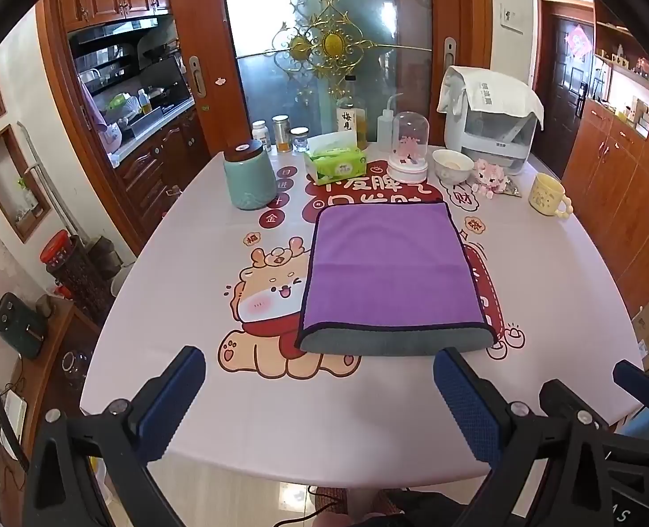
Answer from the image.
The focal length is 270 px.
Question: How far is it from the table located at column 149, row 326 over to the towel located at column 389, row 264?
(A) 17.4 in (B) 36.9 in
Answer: A

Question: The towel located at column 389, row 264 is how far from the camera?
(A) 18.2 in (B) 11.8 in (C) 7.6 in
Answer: A

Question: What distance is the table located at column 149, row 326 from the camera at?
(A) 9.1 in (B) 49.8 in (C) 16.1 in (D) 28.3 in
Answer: C

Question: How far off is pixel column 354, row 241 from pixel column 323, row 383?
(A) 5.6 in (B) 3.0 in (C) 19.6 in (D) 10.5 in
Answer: D

